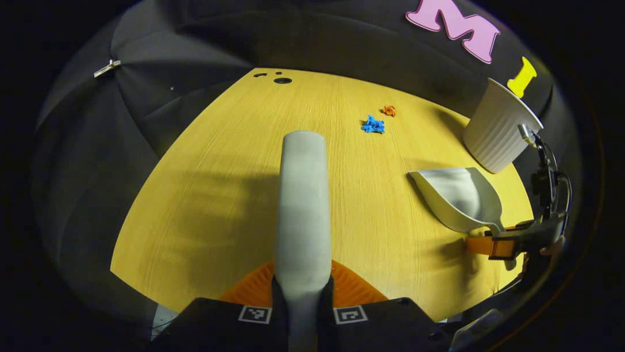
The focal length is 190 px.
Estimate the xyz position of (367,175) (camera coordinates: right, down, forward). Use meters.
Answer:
(0.088, -0.002, 0.283)

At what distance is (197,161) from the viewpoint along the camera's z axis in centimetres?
26.0

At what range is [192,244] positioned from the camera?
0.18m

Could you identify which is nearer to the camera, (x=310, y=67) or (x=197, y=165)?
(x=197, y=165)

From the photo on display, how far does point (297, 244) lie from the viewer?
10.3 cm

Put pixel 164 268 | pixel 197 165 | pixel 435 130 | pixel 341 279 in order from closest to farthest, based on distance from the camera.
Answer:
pixel 341 279
pixel 164 268
pixel 197 165
pixel 435 130

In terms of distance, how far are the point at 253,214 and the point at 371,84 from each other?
2.006 ft

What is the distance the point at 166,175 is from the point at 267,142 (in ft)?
0.62

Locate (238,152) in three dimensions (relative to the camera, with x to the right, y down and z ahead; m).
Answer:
(-0.122, -0.044, 0.283)

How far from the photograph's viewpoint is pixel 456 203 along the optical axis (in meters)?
0.26

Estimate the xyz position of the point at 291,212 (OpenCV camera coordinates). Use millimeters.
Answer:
(-13, 26, 115)

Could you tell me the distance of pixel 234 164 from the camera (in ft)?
0.88

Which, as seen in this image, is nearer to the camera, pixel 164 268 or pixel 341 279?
pixel 341 279

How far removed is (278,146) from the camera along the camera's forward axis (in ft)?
0.99

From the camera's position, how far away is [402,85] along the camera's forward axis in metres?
0.55

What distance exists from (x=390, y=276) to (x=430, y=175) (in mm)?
216

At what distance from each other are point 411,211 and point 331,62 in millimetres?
580

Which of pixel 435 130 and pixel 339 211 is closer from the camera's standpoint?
pixel 339 211

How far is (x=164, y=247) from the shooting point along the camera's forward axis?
0.16 m

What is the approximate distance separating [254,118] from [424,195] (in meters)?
0.36

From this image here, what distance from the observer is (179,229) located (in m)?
0.19

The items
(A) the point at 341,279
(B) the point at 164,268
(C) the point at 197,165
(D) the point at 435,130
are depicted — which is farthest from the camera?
(D) the point at 435,130

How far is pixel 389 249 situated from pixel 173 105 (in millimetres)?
733
